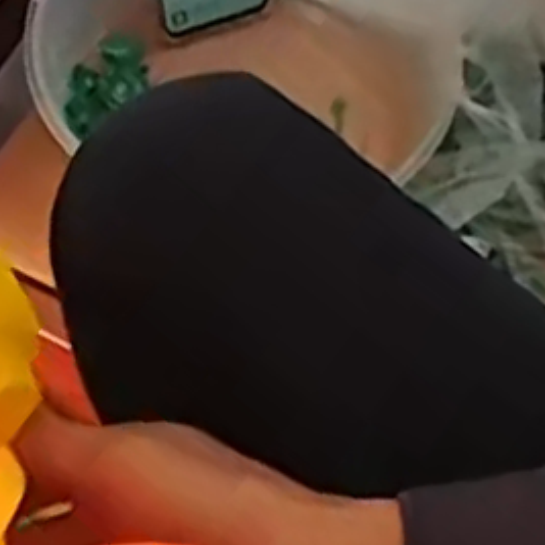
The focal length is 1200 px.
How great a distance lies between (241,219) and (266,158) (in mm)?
27

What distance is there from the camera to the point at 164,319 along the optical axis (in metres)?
0.497

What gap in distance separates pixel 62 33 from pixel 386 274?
316mm

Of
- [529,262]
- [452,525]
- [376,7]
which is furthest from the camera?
[376,7]

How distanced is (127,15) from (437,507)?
42.5 cm

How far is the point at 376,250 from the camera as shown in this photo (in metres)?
0.484

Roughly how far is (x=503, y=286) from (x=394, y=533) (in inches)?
5.08

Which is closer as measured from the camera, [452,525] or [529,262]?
[452,525]

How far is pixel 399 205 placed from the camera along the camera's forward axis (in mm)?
483

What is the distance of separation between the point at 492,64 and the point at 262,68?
0.472 feet

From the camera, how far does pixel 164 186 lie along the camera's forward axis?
48.9 centimetres

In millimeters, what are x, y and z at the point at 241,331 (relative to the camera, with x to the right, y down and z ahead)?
(-13, 24, 496)

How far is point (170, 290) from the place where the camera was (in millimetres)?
496

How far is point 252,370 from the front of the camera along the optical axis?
0.497 m

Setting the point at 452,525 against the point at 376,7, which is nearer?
the point at 452,525

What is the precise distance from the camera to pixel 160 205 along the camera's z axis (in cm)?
49.1

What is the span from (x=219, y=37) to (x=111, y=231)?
0.284 meters

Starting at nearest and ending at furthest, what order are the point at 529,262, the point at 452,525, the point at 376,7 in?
the point at 452,525, the point at 529,262, the point at 376,7

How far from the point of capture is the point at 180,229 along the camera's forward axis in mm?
493

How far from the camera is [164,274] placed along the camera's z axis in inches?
19.52

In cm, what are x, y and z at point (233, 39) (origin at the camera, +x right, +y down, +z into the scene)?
(-2.4, -14.6, 74.6)

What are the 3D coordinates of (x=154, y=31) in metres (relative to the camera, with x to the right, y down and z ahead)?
(-0.073, -0.148, 0.727)
